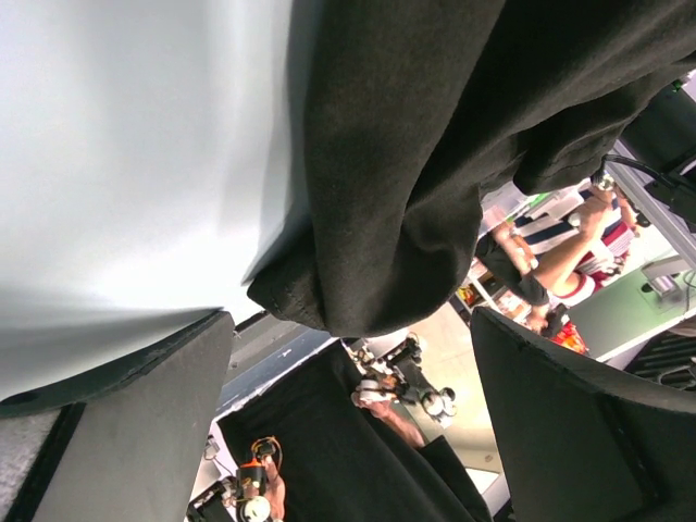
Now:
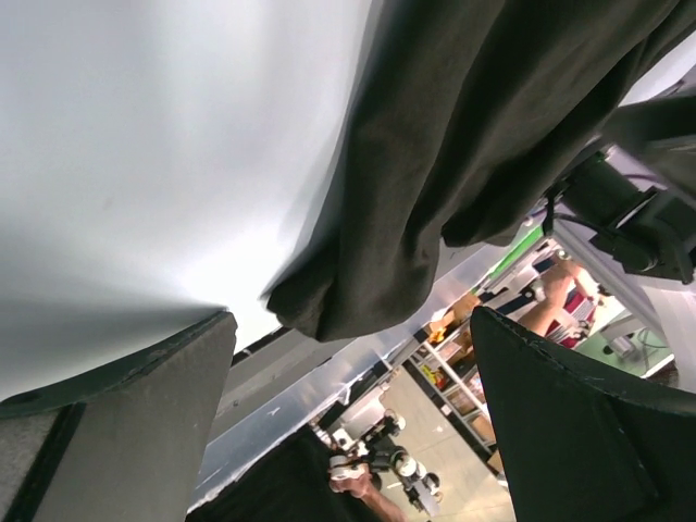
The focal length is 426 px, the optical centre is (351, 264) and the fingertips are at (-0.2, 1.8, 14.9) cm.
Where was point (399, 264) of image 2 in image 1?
[406, 255]
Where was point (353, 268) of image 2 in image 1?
[334, 277]
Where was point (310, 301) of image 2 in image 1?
[288, 295]
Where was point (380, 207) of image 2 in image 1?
[353, 214]
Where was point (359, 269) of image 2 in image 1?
[342, 279]
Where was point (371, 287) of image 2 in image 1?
[367, 290]
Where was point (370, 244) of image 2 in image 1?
[353, 252]
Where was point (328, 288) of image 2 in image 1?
[311, 283]
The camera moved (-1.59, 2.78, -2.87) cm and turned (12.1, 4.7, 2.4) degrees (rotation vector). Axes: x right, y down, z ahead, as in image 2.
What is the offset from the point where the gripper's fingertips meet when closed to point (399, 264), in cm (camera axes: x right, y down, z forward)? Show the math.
Same point in image 1: (406, 255)
Lens distortion: small
Without the rotation = (406, 255) rotated by (-12.1, -4.7, -2.4) degrees = (373, 344)
Shift in y = 344 - 264 = 80 px
Pixels from centre = 344 - 264 = 80 px
Depth = (focal length · move down - pixels from centre · move ahead) / shift = (426 · 2.78 - 80 · (-2.87)) / 80 = (1184.28 - (-229.6)) / 80 = 1413.88 / 80 = 17.7 cm
Right of the camera = (x - centre x) · depth / focal length = (399 - 351) · 17.7 / 426 = 2.0 cm
Down from the camera = (y - centre y) · depth / focal length = (264 - 264) · 17.7 / 426 = 0.0 cm
From the fingertips = (right, down, depth) - fingertips = (2.0, 0.0, 17.7) - (-0.2, 1.8, 14.9) = (2.2, -1.8, 2.8) cm
Between the fingers? no
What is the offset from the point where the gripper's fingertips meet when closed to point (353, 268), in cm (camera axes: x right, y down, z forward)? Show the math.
Same point in image 1: (334, 277)
Lens distortion: small
Without the rotation = (334, 277) rotated by (-12.1, -4.7, -2.4) degrees = (300, 371)
Shift in y = 371 - 268 = 103 px
Pixels from centre = 371 - 264 = 107 px
Depth = (focal length · move down - pixels from centre · move ahead) / shift = (426 · 2.78 - 107 · (-2.87)) / 103 = (1184.28 - (-307.09)) / 103 = 1491.37 / 103 = 14.5 cm
Right of the camera = (x - centre x) · depth / focal length = (353 - 351) · 14.5 / 426 = 0.1 cm
Down from the camera = (y - centre y) · depth / focal length = (268 - 264) · 14.5 / 426 = 0.1 cm
From the fingertips = (right, down, depth) - fingertips = (0.1, 0.1, 14.5) - (-0.2, 1.8, 14.9) = (0.3, -1.7, -0.4) cm
Between the fingers? maybe
